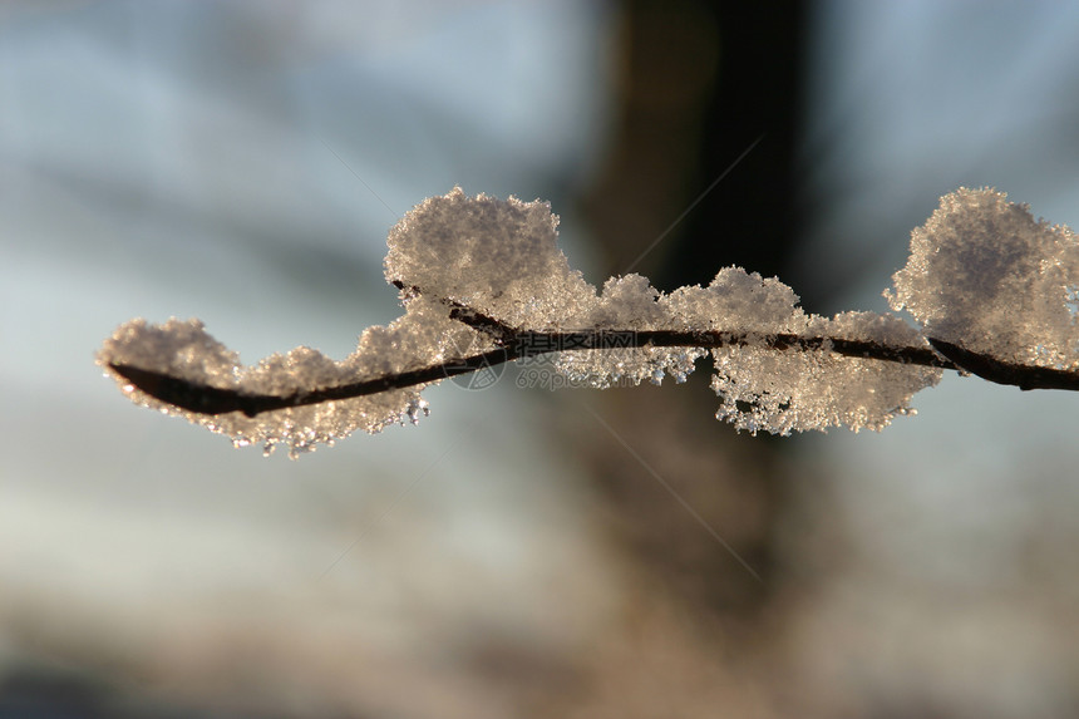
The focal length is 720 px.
Q1. Say the depth of the branch. Use inches. Answer in a sentence.
A1. Measured from the camera, the branch is 3.3 inches away.

Q2. Say how far the spot at (1019, 245) is from the spot at (311, 373). Use inches. Answer in a sentence.
A2. A straight line from the spot at (1019, 245) to the spot at (311, 373) would be 3.7 inches long.

Q3. Which is closer to the camera if you compare the spot at (311, 373) and the spot at (718, 301)? Answer in a sentence.
A3. In this photo, of the spot at (311, 373) and the spot at (718, 301), the one closer to the camera is the spot at (311, 373).

